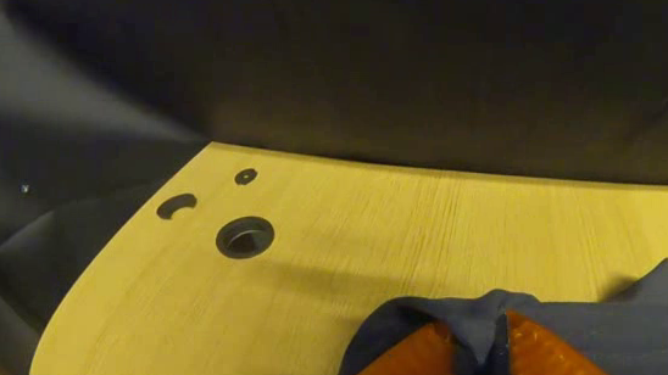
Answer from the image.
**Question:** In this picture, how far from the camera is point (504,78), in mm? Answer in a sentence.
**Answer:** From the lens, point (504,78) is about 228 millimeters away.

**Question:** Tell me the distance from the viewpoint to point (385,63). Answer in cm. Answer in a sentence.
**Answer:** Point (385,63) sits 25.1 centimeters from the camera.

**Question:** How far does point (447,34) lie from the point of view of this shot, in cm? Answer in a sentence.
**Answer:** The camera sees point (447,34) at a depth of 21.4 centimeters.

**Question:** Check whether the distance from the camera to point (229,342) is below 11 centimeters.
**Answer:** No.

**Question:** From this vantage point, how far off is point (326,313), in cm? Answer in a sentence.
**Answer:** From the viewpoint of this photo, point (326,313) is 25.9 centimeters away.

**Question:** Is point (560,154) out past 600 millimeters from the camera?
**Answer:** No.

